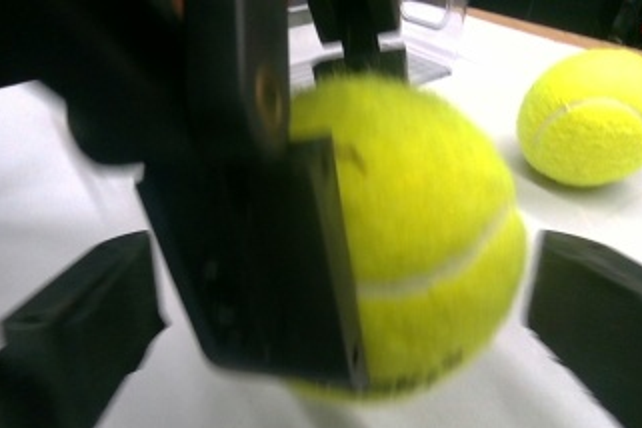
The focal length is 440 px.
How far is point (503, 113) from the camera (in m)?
0.299
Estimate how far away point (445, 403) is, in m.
0.143
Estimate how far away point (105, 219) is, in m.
0.217
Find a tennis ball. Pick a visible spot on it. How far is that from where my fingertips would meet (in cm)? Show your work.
Where the fingertips would meet: pixel (341, 265), depth ≈ 11.2 cm
Tennis ball: pixel (595, 117), depth ≈ 19.3 cm
Forward = object depth − fingertip depth = 19.3 − 11.2 = 8.1 cm
Right of the fingertips ≈ 12.0 cm
Down from the fingertips ≈ -6.1 cm
Straight-line distance = √(forward² + right² + down²) = √(8.1² + 12.0² + (-6.1)²) = 15.7 cm
